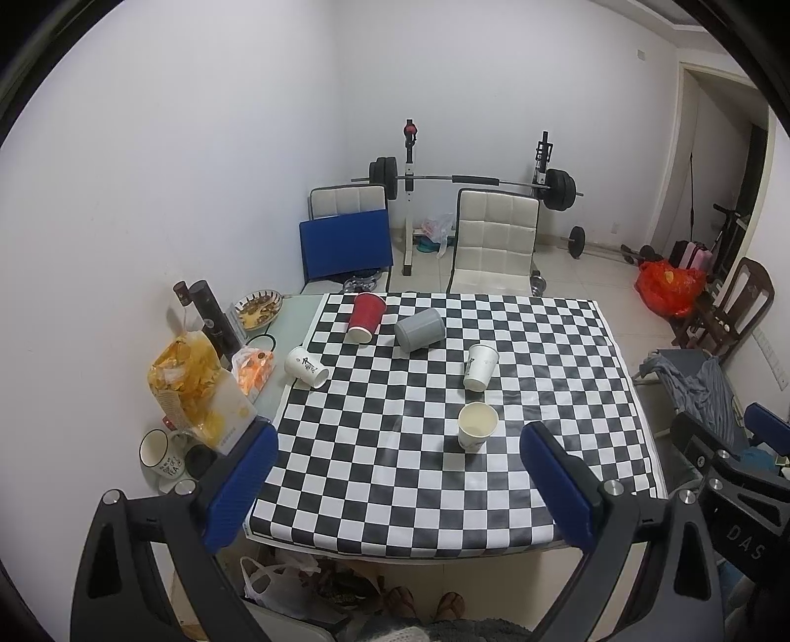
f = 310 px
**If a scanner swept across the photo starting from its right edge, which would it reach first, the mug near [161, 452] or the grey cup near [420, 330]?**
the grey cup

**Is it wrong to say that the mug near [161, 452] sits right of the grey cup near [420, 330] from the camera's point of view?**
yes

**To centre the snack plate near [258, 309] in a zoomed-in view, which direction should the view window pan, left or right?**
left

